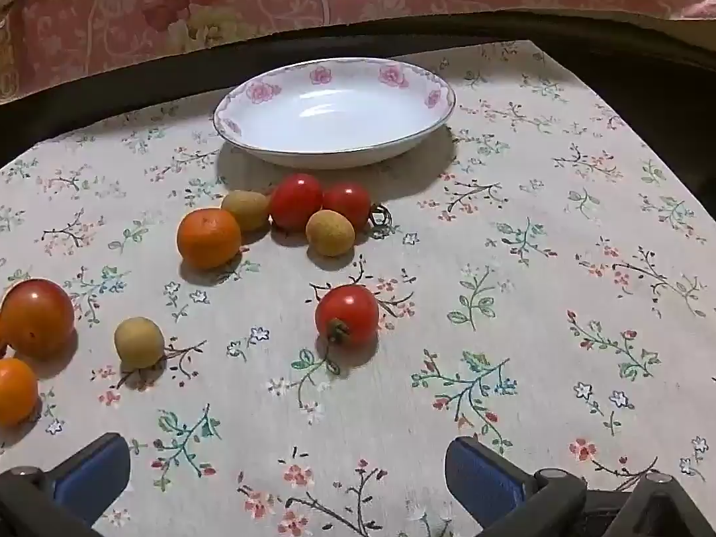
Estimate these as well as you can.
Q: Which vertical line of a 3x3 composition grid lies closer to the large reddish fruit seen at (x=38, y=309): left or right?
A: left
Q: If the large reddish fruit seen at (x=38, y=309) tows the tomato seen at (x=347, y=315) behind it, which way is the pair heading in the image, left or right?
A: left
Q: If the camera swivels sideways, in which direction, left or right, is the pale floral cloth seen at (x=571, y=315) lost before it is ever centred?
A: left
